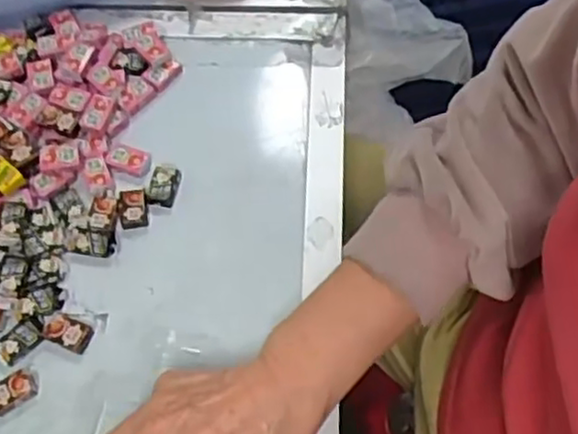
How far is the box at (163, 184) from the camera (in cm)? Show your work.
Endpoints: (169, 165), (156, 206)
Actual size ~ 2.8 cm
Apparent size = sqrt((169 - 156)**2 + (206 - 165)**2) = 43 px
Focal length ~ 700 px
Depth = focal length * actual size / apparent size = 700 * 2.8 / 43 = 45.6 cm
